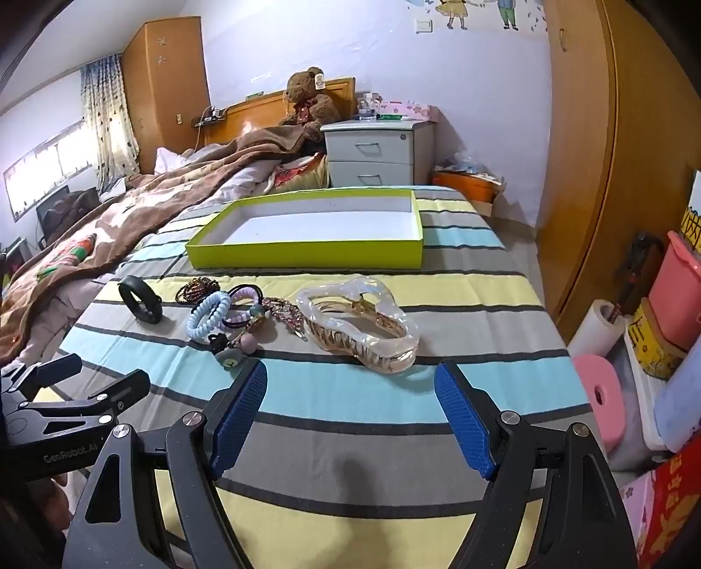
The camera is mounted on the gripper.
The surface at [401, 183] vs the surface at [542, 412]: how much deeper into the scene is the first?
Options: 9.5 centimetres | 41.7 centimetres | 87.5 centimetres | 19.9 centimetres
87.5 centimetres
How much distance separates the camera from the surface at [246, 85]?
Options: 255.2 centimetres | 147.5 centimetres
147.5 centimetres
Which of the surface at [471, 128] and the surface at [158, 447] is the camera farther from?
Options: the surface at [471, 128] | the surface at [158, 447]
the surface at [471, 128]
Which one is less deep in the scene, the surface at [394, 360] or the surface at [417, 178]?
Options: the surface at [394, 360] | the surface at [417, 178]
the surface at [394, 360]
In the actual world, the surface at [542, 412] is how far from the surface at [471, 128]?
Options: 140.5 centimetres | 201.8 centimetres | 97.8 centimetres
140.5 centimetres
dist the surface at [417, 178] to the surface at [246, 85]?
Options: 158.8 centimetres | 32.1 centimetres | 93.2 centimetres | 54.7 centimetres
158.8 centimetres
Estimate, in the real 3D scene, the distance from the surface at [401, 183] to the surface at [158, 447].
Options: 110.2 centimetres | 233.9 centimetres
110.2 centimetres
